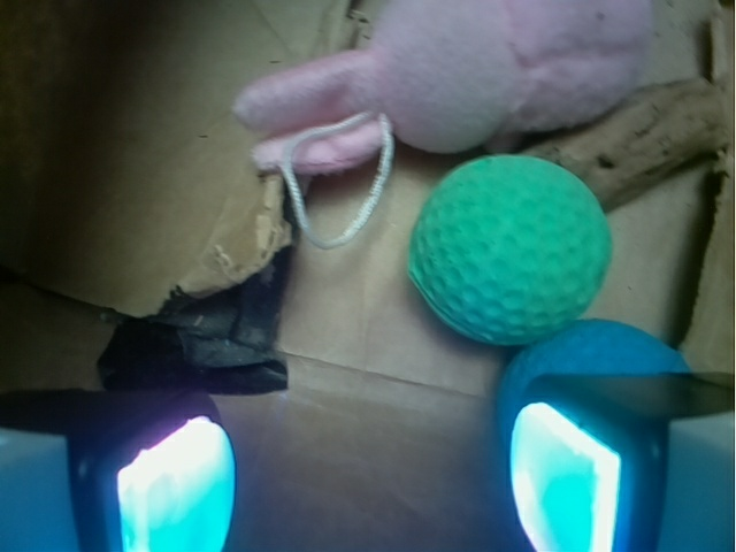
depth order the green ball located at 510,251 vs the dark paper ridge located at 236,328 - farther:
The dark paper ridge
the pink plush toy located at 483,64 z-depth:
7cm
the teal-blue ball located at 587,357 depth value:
7cm
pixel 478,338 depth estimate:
8cm
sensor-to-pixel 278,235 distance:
8cm
